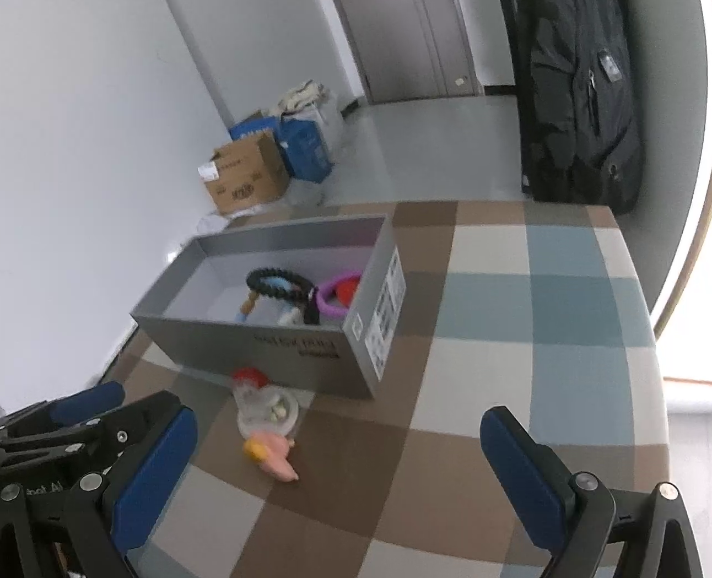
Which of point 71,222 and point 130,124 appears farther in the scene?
point 130,124

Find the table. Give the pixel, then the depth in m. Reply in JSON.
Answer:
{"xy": [524, 312], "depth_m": 0.200}

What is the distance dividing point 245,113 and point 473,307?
4.989ft

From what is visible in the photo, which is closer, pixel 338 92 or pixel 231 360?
pixel 231 360

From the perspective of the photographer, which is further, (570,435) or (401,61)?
(401,61)

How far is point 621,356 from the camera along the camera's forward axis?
0.501 ft

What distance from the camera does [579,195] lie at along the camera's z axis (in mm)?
374

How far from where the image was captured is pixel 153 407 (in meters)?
0.126

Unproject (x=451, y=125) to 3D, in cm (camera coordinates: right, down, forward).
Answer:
(51.9, -88.1, 163.5)

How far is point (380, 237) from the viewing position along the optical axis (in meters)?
0.195

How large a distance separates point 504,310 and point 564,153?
30.4 centimetres

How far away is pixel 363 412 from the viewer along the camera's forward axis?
18.2 cm

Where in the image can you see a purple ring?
(328, 290)

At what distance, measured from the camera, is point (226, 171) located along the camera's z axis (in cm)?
107.3

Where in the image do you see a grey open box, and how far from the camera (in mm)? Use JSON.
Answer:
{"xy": [276, 345], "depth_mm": 173}

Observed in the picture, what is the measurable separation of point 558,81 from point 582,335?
0.321 metres

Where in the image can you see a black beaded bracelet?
(276, 279)

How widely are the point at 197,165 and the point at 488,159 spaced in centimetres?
114.9

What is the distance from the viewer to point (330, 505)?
0.146m

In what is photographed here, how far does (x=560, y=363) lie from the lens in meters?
0.166

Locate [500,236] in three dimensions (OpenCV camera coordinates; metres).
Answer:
(0.119, -0.044, 0.261)

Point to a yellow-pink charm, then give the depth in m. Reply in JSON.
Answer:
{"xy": [274, 456], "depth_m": 0.156}
